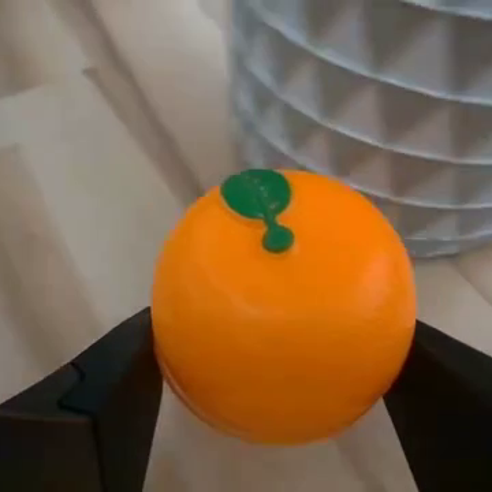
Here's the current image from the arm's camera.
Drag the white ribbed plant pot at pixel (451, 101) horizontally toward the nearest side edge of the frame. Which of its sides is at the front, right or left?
right
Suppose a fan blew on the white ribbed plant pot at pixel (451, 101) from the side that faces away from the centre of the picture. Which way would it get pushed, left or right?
left
